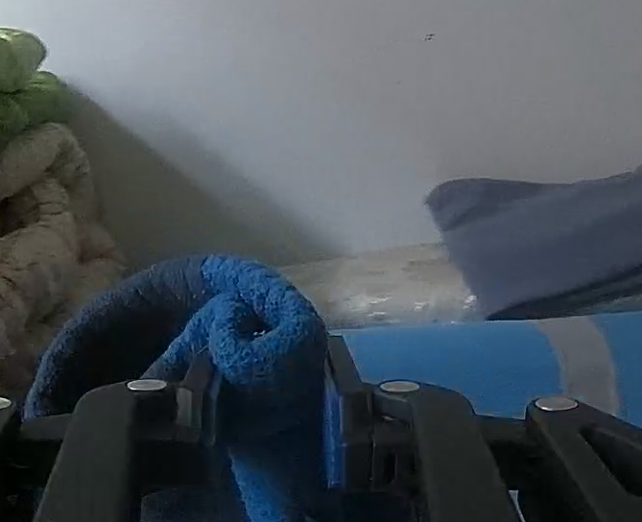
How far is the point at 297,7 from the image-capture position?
716mm

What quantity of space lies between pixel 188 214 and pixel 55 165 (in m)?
0.164

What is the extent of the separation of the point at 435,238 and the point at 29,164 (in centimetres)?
42.8

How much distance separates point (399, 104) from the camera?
0.736 m

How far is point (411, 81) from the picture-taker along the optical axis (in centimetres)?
72.8

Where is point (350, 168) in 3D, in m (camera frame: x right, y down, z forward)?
(0.032, -0.099, 0.760)

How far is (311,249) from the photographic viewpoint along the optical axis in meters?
0.790

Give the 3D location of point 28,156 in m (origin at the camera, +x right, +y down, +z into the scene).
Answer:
(-0.279, -0.096, 0.634)

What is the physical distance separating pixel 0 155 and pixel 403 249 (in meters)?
0.398

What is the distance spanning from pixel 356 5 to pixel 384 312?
32.6 cm

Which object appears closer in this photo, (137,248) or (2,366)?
(2,366)

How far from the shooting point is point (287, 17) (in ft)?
2.362

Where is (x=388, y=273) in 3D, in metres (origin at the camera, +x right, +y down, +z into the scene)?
(0.061, 0.012, 0.651)

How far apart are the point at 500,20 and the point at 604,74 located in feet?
0.419

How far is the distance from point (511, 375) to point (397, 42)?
1.323ft

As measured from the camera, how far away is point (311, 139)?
756mm

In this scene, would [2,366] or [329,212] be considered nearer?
[2,366]

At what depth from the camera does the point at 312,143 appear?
2.484 ft

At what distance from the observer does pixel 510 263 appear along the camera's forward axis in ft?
1.939

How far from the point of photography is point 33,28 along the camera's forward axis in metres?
0.742
